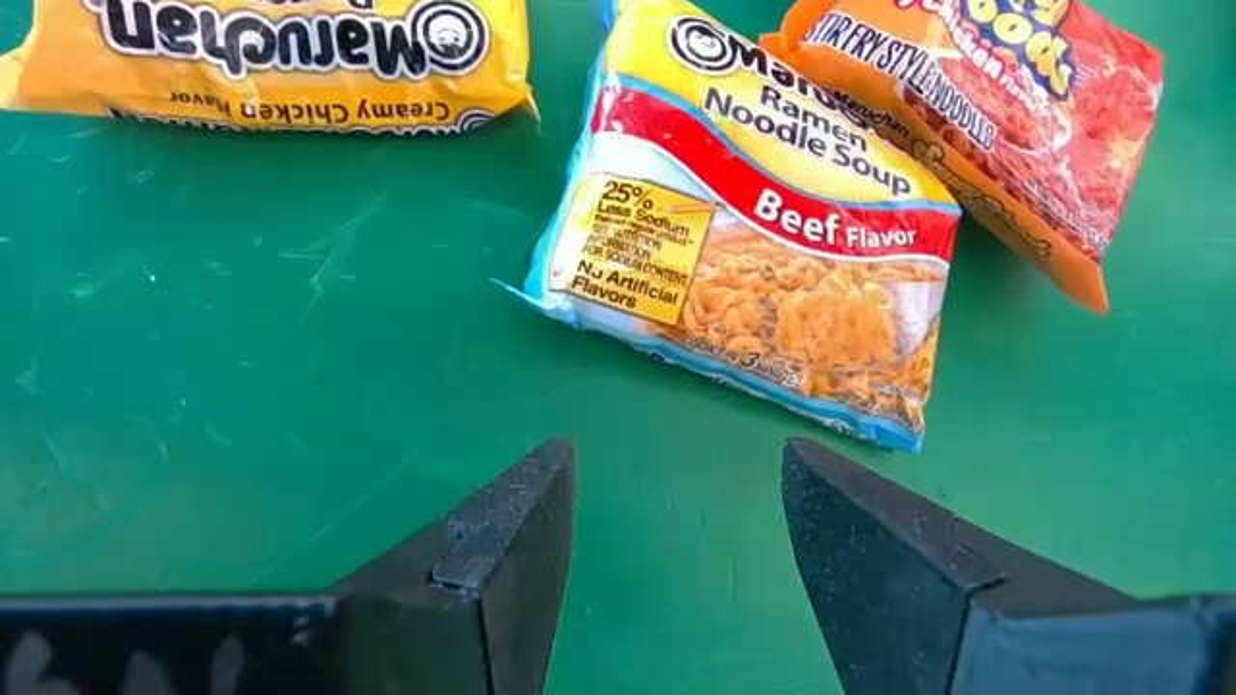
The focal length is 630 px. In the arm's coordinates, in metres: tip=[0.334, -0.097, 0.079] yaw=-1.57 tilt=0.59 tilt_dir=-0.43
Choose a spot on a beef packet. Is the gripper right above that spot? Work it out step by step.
Beef packet: pixel (773, 271)
Going straight down, the gripper lands at: (586, 465)
Offset right in the picture ≈ 0.046 m
Offset up in the picture ≈ 0.054 m
Picture right, in the arm's axes = (cos(yaw), sin(yaw)) = (cos(-1.57), sin(-1.57)) = (0.001, -1.000)
Picture up, in the arm's axes = (-sin(yaw), cos(yaw)) = (1.000, 0.001)
Move = offset right · picture right + offset up · picture up = 0.046 · (0.001, -1.000) + 0.054 · (1.000, 0.001) = (0.054, -0.046) m
Target = tip + move = (0.334, -0.097) + (0.054, -0.046) = (0.388, -0.143) m
Length of the move = √(0.054² + (-0.046)²) = 0.071 m
Lined up (within 0.02 m)? 0.071 ≥ 0.02, so no
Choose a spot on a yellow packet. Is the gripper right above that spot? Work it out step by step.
Yellow packet: pixel (271, 49)
Going straight down, the gripper lands at: (586, 465)
Offset right in the picture ≈ -0.092 m
Offset up in the picture ≈ 0.111 m
Picture right, in the arm's axes = (cos(yaw), sin(yaw)) = (cos(-1.57), sin(-1.57)) = (0.001, -1.000)
Picture up, in the arm's axes = (-sin(yaw), cos(yaw)) = (1.000, 0.001)
Move = offset right · picture right + offset up · picture up = -0.092 · (0.001, -1.000) + 0.111 · (1.000, 0.001) = (0.111, 0.092) m
Target = tip + move = (0.334, -0.097) + (0.111, 0.092) = (0.445, -0.005) m
Length of the move = √(0.111² + 0.092²) = 0.144 m
Lined up (within 0.02 m)? 0.144 ≥ 0.02, so no
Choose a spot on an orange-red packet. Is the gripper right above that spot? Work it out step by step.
Orange-red packet: pixel (1007, 87)
Going straight down, the gripper lands at: (586, 465)
Offset right in the picture ≈ 0.132 m
Offset up in the picture ≈ 0.122 m
Picture right, in the arm's axes = (cos(yaw), sin(yaw)) = (cos(-1.57), sin(-1.57)) = (0.001, -1.000)
Picture up, in the arm's axes = (-sin(yaw), cos(yaw)) = (1.000, 0.001)
Move = offset right · picture right + offset up · picture up = 0.132 · (0.001, -1.000) + 0.122 · (1.000, 0.001) = (0.122, -0.132) m
Target = tip + move = (0.334, -0.097) + (0.122, -0.132) = (0.456, -0.229) m
Length of the move = √(0.122² + (-0.132)²) = 0.180 m
Lined up (within 0.02 m)? 0.180 ≥ 0.02, so no
